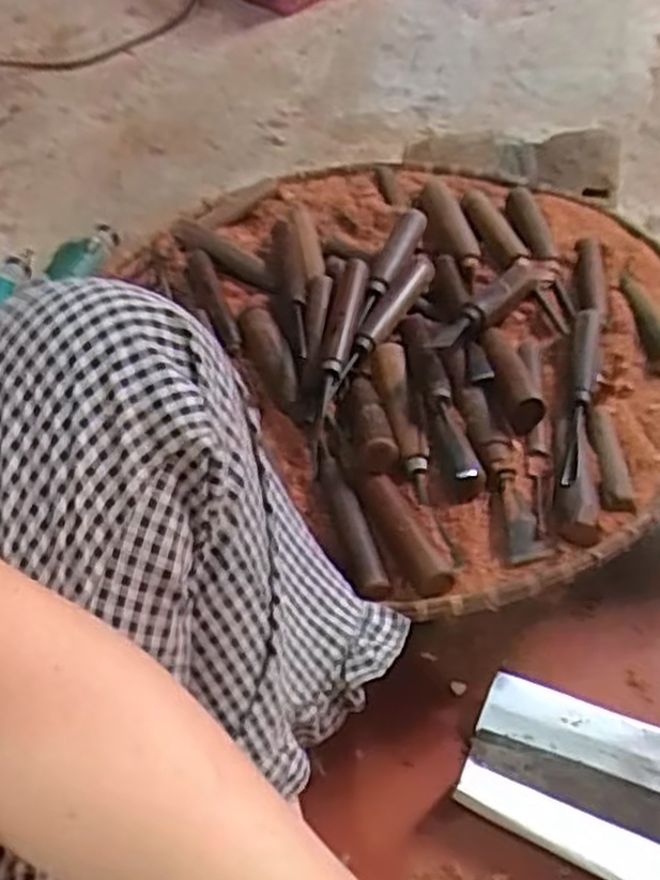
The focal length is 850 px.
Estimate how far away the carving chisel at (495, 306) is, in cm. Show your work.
Opposite edges: (437, 349), (538, 267)
Physical size ≈ 10.2 cm
Size in the image = √((538 - 437)² + (349 - 267)²) = 130 px
Distance = focal length · physical size / size in the image = 850 · 10.2 / 130 = 66.7 cm
